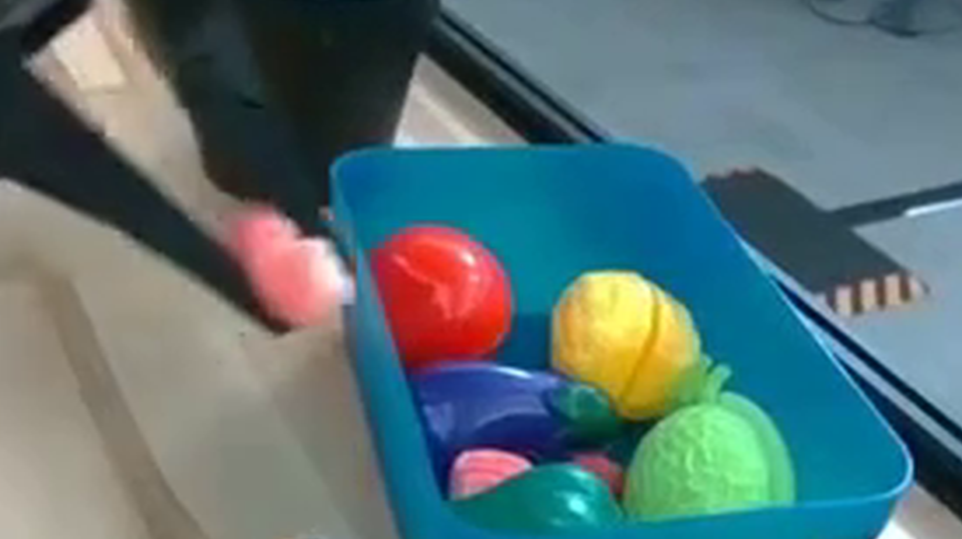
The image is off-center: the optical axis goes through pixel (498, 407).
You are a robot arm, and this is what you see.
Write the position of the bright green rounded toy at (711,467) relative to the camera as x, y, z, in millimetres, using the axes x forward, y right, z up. (314, 62, -19)
